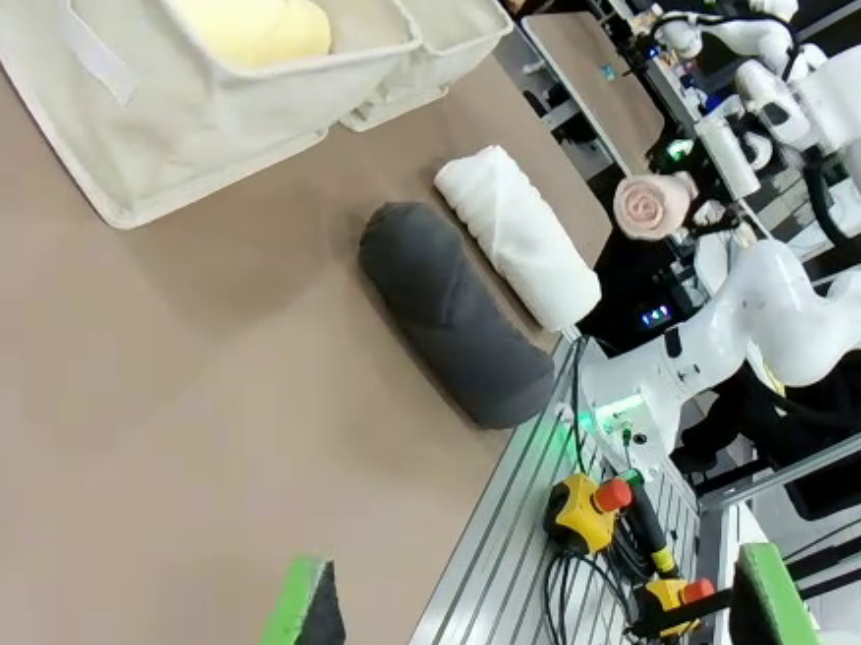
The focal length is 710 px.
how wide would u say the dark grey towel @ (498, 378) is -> 7.3 centimeters.
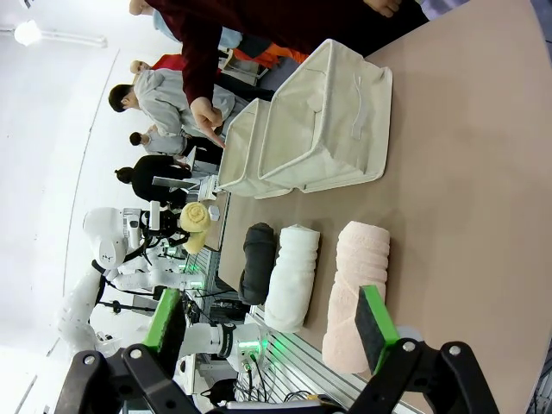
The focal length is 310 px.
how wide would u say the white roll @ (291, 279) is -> 8.1 centimeters.
